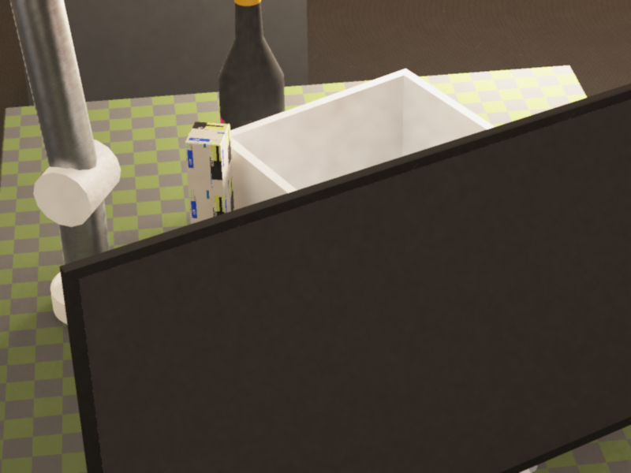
I wonder if the point at (x=263, y=166) is further away from the camera than the point at (x=157, y=88).
Nope.
Is the point at (x=207, y=191) out past 10 ft from the camera?
Nope.
Which is closer to the camera if you compare the point at (x=298, y=380) and the point at (x=368, y=75)? Answer in a sentence.
Between the point at (x=298, y=380) and the point at (x=368, y=75), the one more in the foreground is the point at (x=298, y=380).
what is distance between the point at (x=594, y=421) and the point at (x=207, y=191)
Give it in feet. Answer in a sentence.
Going straight from the point at (x=594, y=421) to the point at (x=207, y=191) covers 1.7 ft.
